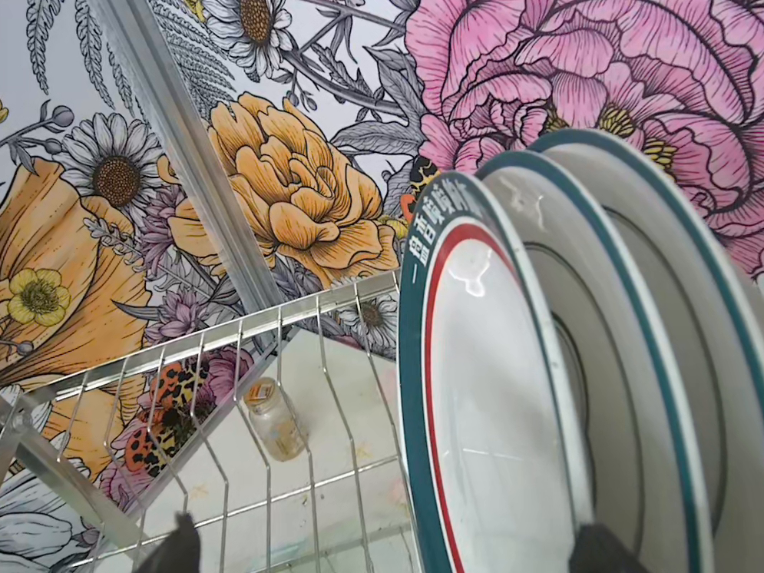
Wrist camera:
forward distance from the jaw tips along the gripper's axis to the plate seen at (464, 408)	9.9 cm
left or right from the gripper to the plate seen at (464, 408)	Right
